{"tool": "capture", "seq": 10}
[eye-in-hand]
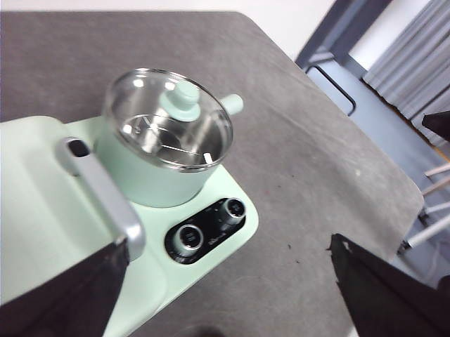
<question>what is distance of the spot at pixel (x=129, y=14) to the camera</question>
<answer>approximately 73.3 cm</answer>
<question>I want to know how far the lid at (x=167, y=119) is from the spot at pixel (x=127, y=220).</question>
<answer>approximately 14.0 cm</answer>
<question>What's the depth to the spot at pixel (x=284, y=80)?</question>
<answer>approximately 88.1 cm</answer>
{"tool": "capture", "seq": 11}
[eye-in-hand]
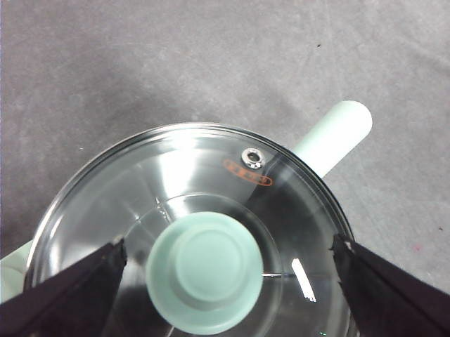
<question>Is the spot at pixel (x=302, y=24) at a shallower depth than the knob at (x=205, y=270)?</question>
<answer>no</answer>
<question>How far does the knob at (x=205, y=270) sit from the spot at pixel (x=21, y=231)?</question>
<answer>approximately 23.6 cm</answer>
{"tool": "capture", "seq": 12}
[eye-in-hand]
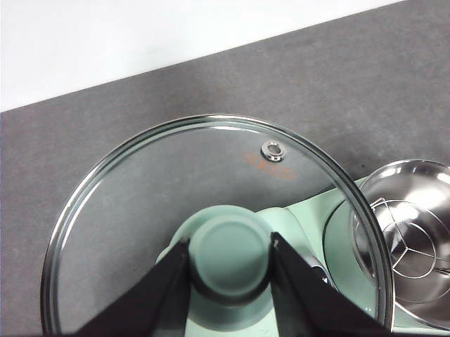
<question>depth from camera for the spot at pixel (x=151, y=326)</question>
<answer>approximately 7.3 cm</answer>
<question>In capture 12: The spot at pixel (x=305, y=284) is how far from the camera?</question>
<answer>approximately 8.4 cm</answer>
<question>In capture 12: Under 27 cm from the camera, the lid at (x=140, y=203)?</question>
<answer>yes</answer>
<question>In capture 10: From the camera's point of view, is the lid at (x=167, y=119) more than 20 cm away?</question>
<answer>yes</answer>
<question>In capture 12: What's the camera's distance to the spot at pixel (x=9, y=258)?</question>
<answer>approximately 41.4 cm</answer>
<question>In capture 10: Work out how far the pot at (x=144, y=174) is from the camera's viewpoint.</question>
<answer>approximately 35.1 cm</answer>
